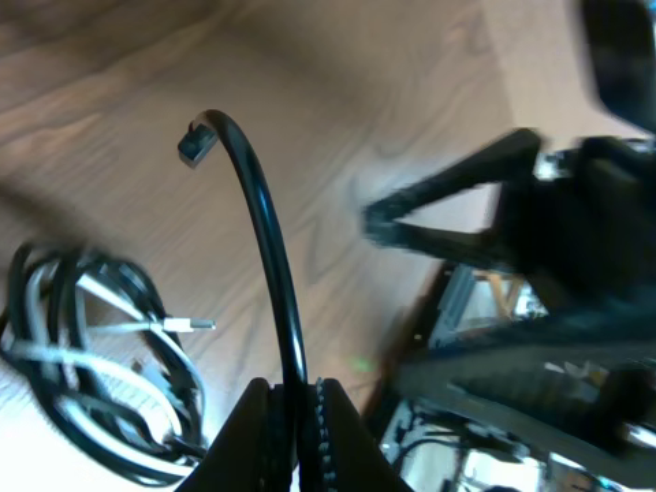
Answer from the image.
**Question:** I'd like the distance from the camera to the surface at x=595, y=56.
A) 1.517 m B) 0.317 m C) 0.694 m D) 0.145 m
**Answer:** D

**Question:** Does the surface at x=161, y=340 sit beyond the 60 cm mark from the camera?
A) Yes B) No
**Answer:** B

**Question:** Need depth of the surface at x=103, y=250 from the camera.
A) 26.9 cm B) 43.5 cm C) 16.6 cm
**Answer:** A

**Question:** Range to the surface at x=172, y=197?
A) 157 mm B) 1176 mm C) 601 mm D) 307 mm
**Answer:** D

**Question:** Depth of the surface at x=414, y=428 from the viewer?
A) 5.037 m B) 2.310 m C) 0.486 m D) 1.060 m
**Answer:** C

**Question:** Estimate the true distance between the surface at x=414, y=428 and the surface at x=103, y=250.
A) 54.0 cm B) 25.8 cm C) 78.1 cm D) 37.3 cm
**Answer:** D

